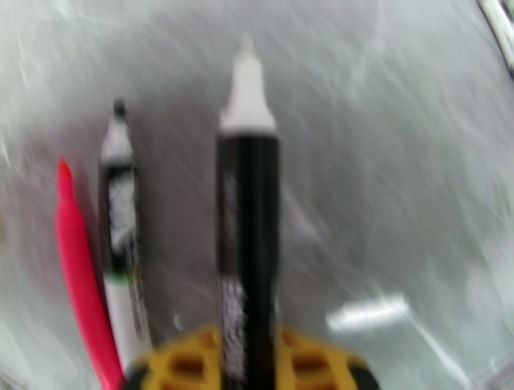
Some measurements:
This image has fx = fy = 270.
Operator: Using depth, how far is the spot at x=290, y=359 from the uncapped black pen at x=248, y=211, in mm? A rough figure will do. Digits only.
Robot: 46
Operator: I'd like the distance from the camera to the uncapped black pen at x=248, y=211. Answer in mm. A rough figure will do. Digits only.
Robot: 54
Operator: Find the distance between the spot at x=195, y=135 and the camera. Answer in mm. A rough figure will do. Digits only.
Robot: 103
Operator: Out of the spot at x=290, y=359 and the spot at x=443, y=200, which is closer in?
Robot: spot at x=290, y=359
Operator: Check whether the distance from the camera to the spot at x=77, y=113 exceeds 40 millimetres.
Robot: Yes.
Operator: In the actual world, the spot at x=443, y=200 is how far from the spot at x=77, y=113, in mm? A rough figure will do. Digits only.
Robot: 179
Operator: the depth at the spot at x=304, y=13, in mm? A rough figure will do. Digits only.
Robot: 102
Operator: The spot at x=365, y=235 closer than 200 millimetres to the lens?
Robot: Yes.
